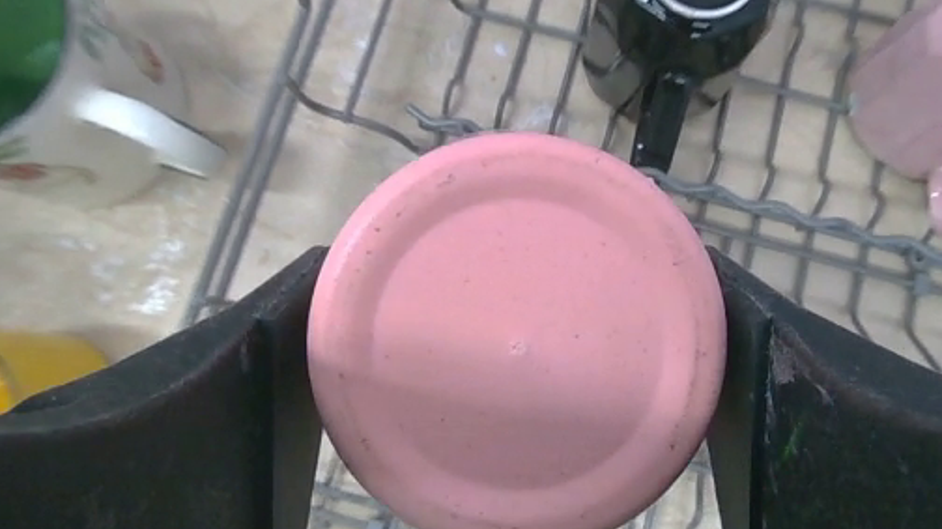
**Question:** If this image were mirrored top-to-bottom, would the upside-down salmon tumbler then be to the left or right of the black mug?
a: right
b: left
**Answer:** b

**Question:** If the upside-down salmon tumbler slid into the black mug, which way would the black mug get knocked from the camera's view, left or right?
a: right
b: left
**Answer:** a

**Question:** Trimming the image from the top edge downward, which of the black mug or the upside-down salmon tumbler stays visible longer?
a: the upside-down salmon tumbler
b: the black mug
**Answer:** a

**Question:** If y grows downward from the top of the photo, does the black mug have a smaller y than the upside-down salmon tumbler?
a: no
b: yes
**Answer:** b

